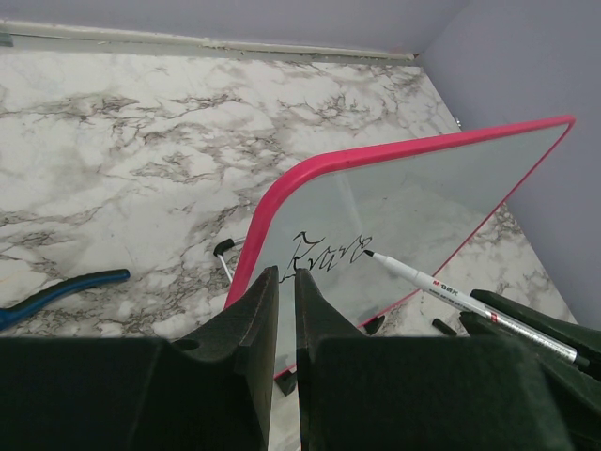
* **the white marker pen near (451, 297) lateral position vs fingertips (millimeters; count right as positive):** 95
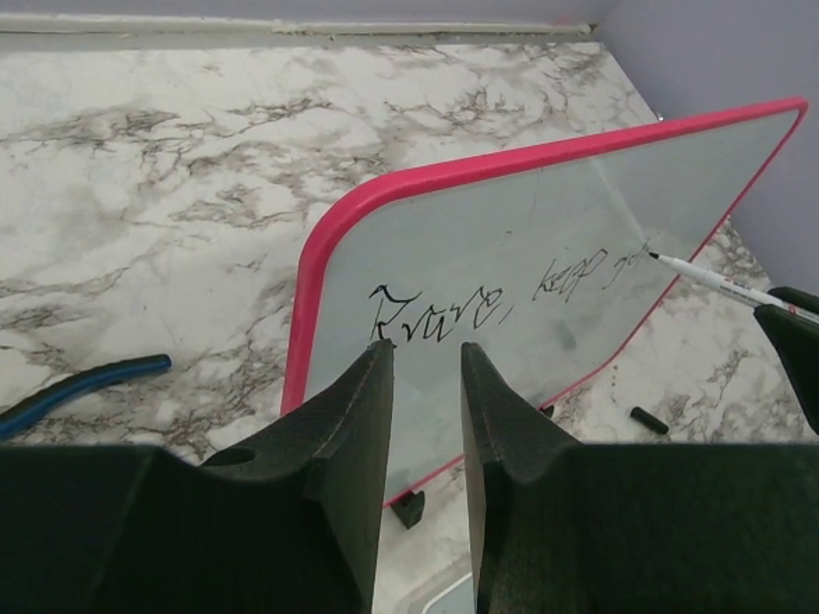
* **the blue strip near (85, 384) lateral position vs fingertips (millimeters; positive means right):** -213
